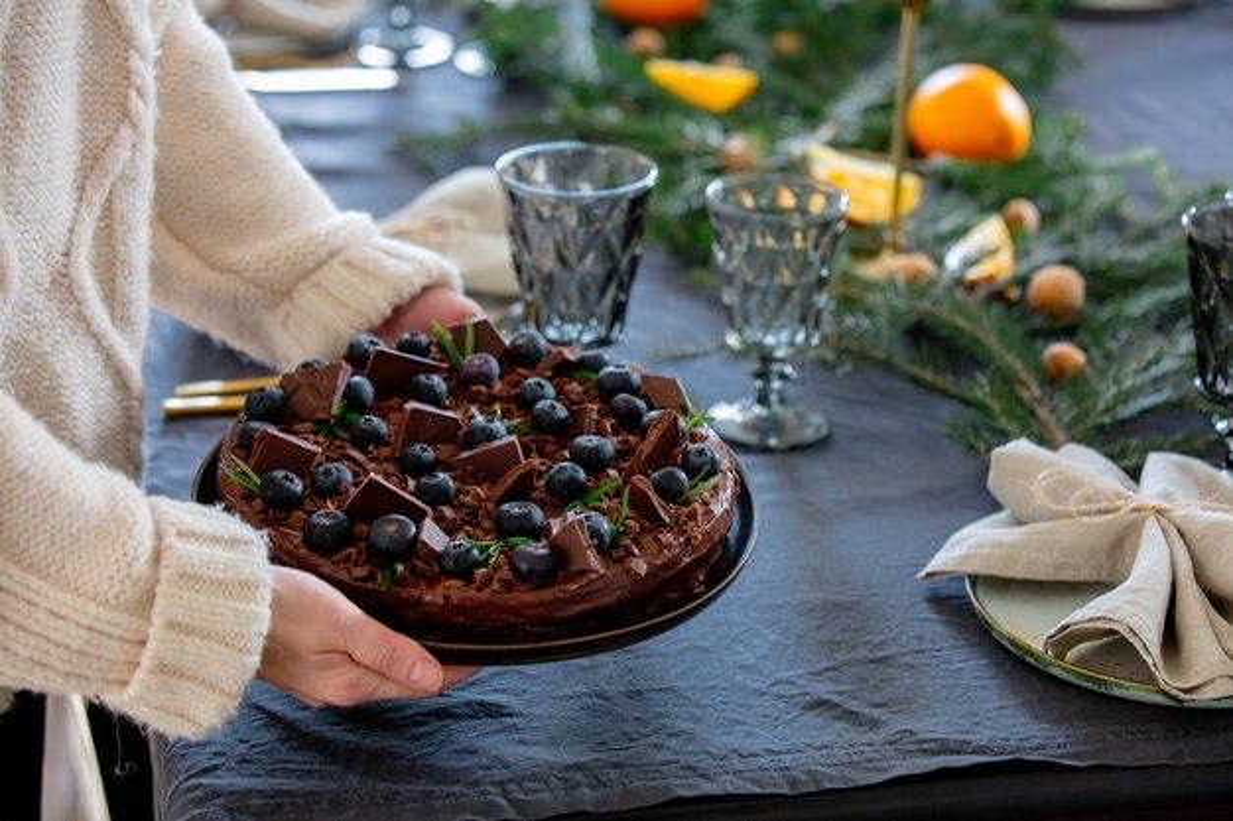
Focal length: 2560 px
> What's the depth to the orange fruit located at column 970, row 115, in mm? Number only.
1782
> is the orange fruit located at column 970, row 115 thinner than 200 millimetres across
yes
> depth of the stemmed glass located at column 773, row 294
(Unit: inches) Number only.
55
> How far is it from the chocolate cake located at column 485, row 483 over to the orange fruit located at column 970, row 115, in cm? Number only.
72
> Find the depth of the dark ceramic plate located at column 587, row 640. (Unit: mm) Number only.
1106
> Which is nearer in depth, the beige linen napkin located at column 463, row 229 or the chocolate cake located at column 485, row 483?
chocolate cake
